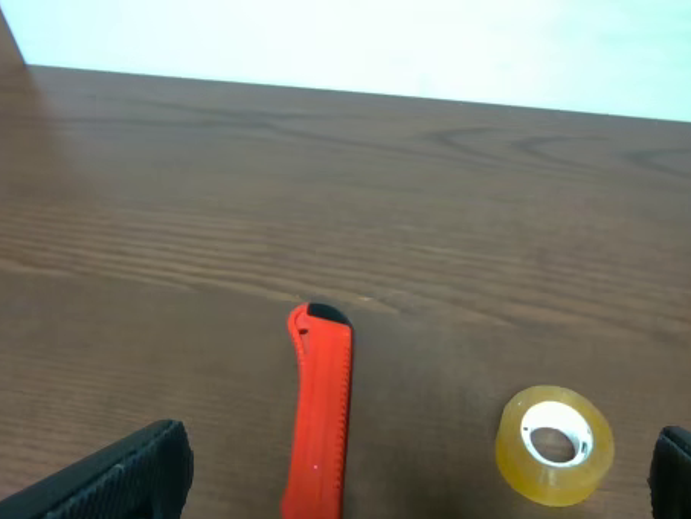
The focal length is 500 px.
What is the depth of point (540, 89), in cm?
54.4
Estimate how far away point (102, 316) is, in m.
0.303
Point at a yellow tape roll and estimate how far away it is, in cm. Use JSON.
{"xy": [554, 444], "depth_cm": 25.2}
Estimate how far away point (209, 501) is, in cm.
22.4
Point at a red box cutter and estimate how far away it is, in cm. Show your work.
Location: (318, 420)
Edges: (294, 426), (346, 428)
Size in the image = sqrt((346 - 294)**2 + (428 - 426)**2) = 52 px
True size ~ 2.5 cm
Depth = focal length * true size / size in the image = 500 * 2.5 / 52 = 24.0 cm
